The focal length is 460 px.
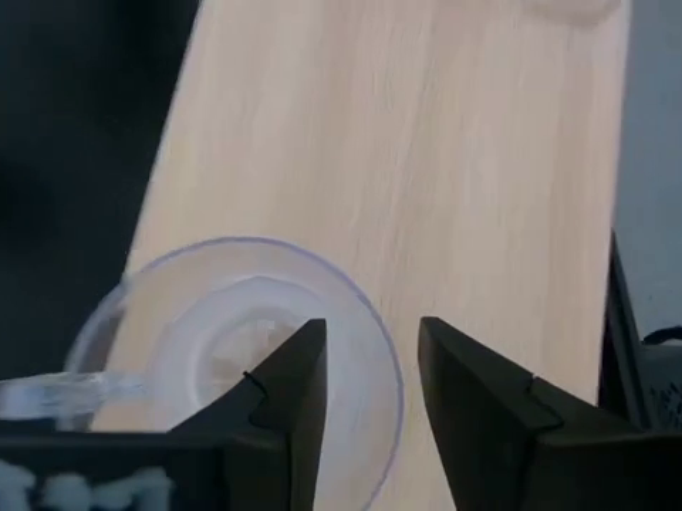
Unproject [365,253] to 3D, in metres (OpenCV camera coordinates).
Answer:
(0.010, -0.001, 0.185)

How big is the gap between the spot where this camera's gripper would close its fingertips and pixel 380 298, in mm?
73

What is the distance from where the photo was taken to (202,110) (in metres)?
0.19

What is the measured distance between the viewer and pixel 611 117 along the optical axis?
0.20 metres

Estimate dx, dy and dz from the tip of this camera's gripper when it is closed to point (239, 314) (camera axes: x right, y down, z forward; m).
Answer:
(-0.047, 0.004, 0.067)

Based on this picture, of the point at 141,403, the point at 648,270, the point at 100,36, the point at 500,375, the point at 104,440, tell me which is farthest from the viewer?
the point at 648,270

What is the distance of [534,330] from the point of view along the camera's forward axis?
7.24 inches

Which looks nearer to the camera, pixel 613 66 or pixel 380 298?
pixel 380 298

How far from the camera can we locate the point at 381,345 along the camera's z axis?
0.585 ft

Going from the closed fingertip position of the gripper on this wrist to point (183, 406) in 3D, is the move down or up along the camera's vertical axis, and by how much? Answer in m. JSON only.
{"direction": "down", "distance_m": 0.038}

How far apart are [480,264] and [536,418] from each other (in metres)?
0.13

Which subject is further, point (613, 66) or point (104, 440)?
point (613, 66)

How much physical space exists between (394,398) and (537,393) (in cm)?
11.4

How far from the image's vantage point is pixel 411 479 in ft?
0.56

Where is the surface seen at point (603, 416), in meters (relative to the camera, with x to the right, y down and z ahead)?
(0.035, 0.022, 0.061)

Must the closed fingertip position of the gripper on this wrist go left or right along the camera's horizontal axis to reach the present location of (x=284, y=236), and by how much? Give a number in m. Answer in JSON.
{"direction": "left", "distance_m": 0.030}

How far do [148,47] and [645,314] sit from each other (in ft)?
4.24

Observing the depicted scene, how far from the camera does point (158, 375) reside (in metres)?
0.17

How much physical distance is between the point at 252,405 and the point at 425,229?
138 millimetres

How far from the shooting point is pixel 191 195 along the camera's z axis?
0.18 metres

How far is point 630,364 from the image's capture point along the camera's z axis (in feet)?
1.09

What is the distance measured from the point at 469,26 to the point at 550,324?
137 mm

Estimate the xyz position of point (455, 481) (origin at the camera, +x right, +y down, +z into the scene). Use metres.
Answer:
(0.021, 0.041, 0.083)

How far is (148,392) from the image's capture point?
16.8 centimetres

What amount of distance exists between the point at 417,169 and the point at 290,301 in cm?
7.7

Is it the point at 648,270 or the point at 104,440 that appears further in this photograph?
the point at 648,270

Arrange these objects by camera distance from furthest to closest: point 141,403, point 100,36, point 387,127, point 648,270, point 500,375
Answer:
1. point 648,270
2. point 100,36
3. point 387,127
4. point 141,403
5. point 500,375
